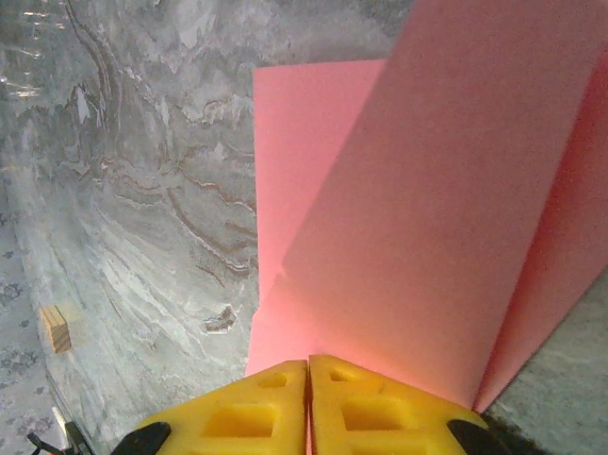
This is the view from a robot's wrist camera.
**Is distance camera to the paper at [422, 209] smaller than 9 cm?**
yes

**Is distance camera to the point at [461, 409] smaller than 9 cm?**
yes

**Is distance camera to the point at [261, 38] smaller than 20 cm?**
yes

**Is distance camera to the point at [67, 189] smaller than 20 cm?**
no

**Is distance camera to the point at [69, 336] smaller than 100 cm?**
yes

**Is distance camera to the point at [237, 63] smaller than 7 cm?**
no

